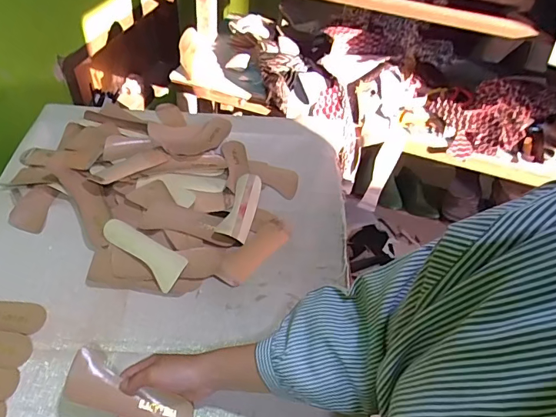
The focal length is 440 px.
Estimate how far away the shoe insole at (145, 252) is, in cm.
67.2
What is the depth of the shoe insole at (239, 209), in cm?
73.7
